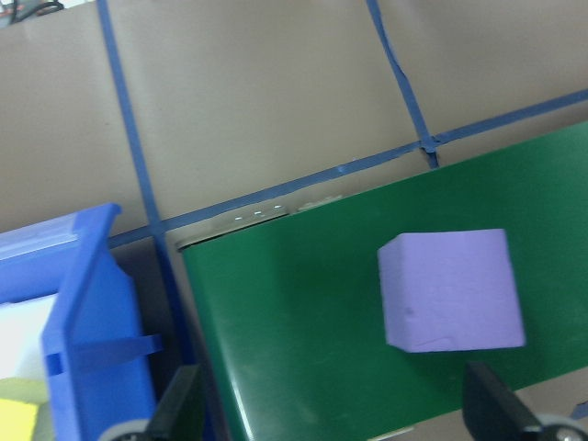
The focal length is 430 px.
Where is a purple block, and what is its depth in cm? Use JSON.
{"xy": [450, 296], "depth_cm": 23.6}
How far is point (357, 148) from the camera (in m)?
0.37
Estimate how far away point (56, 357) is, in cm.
21.3
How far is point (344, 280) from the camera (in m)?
0.28
